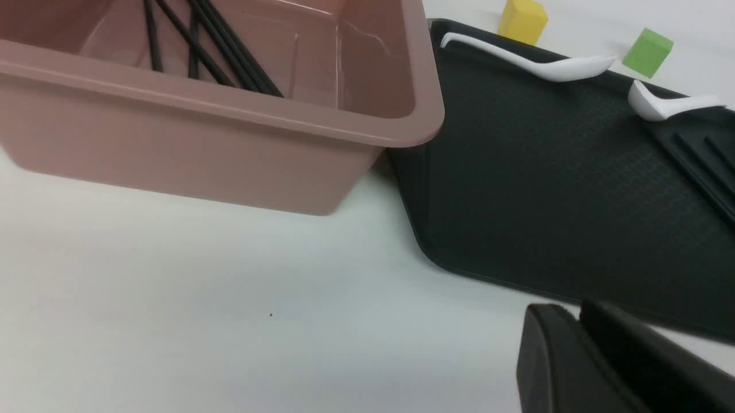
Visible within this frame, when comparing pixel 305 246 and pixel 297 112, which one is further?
pixel 305 246

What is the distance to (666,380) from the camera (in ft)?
0.288

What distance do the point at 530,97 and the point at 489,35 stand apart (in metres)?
0.081

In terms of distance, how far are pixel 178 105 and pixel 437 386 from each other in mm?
166

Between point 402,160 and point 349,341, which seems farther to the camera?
point 402,160

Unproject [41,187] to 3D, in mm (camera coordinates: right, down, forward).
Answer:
(-154, -12, 245)

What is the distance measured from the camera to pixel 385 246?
0.290m

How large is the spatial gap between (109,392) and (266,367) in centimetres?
6.0

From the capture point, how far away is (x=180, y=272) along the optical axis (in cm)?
23.8

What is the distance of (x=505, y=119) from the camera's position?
39.2 cm

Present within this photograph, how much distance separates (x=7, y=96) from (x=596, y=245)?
1.036 feet

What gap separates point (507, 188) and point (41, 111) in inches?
10.10

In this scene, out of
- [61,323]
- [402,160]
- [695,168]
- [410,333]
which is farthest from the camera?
[695,168]

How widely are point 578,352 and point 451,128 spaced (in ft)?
0.926

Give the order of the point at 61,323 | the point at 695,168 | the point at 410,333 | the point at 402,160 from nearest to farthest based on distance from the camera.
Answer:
the point at 61,323 < the point at 410,333 < the point at 402,160 < the point at 695,168

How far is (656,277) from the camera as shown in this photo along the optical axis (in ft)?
1.055

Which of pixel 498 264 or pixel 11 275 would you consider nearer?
pixel 11 275

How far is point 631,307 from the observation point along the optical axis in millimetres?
297

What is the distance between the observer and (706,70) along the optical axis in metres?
0.617

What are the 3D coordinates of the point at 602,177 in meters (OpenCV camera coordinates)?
(0.169, -0.026, 0.378)

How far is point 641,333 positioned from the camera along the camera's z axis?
10.2 cm

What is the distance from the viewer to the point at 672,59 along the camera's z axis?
60.5cm

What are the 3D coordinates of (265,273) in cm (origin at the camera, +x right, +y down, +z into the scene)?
(-5.1, 3.0, 25.3)
